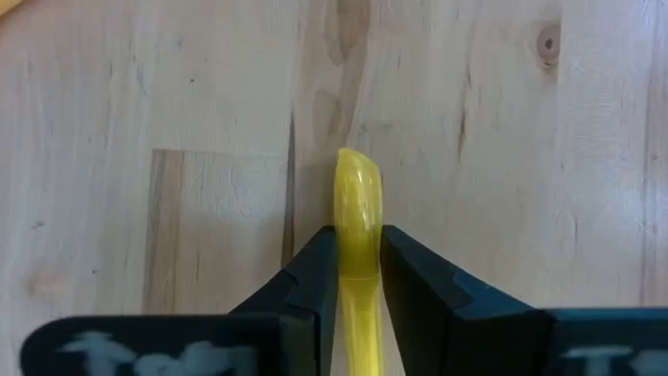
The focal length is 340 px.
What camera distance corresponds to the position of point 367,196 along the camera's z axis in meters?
0.09

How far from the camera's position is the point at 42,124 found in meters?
0.09

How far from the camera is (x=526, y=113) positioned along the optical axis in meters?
0.10

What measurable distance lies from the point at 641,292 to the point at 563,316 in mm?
93

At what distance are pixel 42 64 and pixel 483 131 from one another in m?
0.12

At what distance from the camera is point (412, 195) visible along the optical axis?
0.316ft

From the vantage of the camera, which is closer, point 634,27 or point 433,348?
point 433,348

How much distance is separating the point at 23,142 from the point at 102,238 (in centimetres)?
3.4

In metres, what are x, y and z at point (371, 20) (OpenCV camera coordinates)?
(0.011, -0.046, 0.094)

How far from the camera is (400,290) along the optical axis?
0.09 m

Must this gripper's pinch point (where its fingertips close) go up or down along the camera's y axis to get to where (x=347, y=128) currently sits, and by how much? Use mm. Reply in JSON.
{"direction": "up", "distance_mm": 34}

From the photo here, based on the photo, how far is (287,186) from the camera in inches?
3.68

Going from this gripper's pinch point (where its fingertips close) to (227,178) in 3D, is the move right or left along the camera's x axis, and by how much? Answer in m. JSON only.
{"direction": "left", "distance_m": 0.040}

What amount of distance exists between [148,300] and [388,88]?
90mm

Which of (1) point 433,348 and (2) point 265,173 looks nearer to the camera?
(1) point 433,348

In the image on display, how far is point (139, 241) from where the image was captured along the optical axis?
9.5cm

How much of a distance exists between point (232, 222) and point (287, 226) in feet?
0.05

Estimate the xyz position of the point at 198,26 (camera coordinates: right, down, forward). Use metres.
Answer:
(-0.037, -0.043, 0.093)

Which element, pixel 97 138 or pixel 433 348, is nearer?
pixel 433 348

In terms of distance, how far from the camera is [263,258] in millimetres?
95

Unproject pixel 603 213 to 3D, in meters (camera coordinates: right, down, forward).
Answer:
(0.080, 0.008, 0.098)

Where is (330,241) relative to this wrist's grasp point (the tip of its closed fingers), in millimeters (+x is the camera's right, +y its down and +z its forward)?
(-11, -4, -20)

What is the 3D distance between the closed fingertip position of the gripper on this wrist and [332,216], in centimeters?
2.1

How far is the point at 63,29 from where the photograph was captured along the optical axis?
0.300 ft

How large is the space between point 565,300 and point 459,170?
0.164 ft
